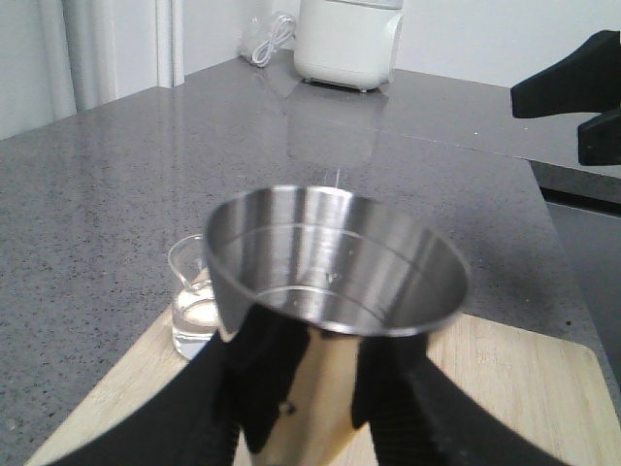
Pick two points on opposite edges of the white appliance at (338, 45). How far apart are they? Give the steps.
True span ≈ 20.4 cm
Edges: (296, 45), (397, 45)
Span in the image = 397 − 296 = 101 px
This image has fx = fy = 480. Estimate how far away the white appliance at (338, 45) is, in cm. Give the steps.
Depth = focal length × true span ÷ span in the image = 480 × 20.4 ÷ 101 = 97.0 cm
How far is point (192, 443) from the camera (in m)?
0.073
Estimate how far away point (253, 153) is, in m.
0.620
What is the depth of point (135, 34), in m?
0.754
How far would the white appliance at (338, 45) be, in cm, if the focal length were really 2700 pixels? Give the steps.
Depth = focal length × true span ÷ span in the image = 2700 × 20.4 ÷ 101 = 545.3 cm
